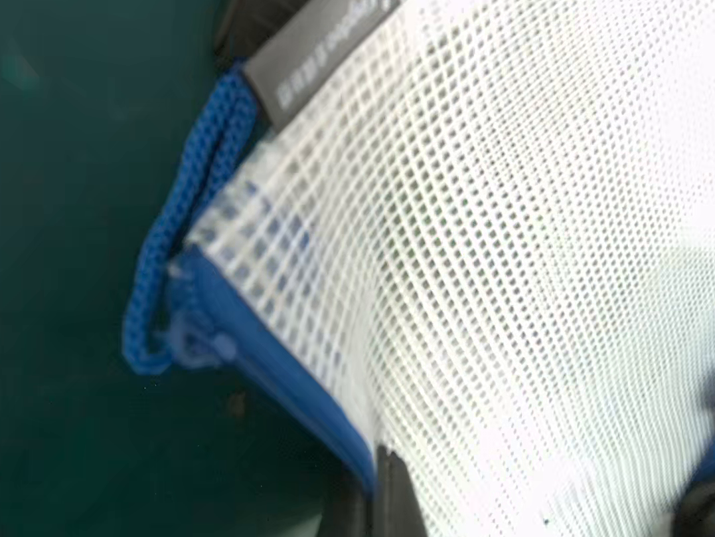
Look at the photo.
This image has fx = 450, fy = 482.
Question: what is distance between the grey label located at column 327, row 38 and pixel column 214, row 409
Roughly is fine.
Answer: 6 cm.

Question: Tell me how far into the scene the grey label located at column 327, row 38 sits, measured from the camera. Roughly is fine.
Answer: 7 cm.

Question: Depth to pixel column 81, row 354, please. Roughly is fine.
Answer: 7 cm.

